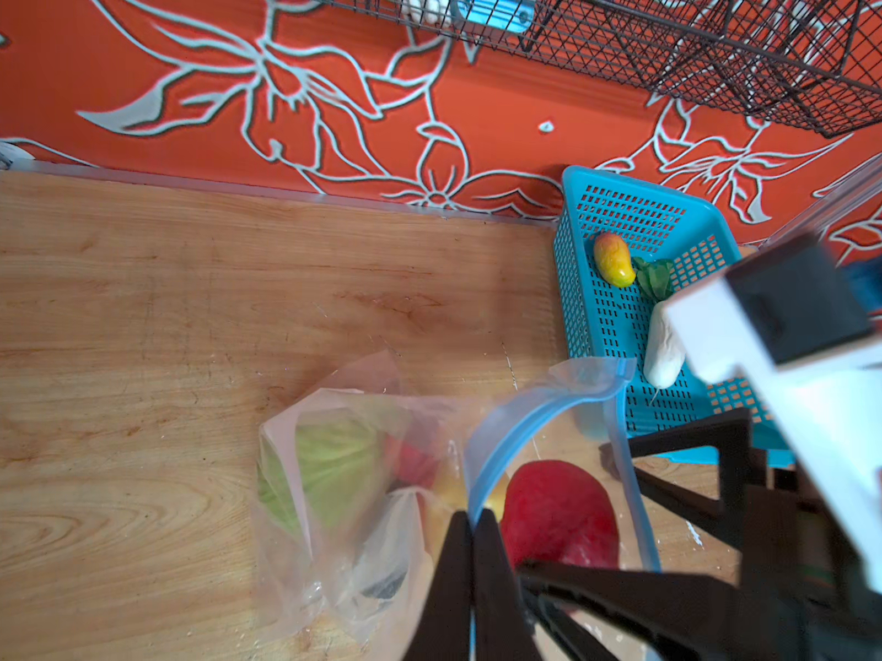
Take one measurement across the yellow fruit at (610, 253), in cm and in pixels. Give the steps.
Physical size: about 7.9 cm
Endpoints: (605, 233), (620, 287)
Size in the image = sqrt((620 - 605)^2 + (287 - 233)^2) = 56 px
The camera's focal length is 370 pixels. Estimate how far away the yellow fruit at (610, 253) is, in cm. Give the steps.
Distance from the camera = focal length * physical size / size in the image = 370 * 7.9 / 56 = 52.2 cm
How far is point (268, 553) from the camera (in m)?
0.308
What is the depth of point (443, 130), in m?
0.465
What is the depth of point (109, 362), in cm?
34.0
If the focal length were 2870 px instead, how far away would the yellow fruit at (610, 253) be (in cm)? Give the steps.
Distance from the camera = focal length * physical size / size in the image = 2870 * 7.9 / 56 = 404.9 cm
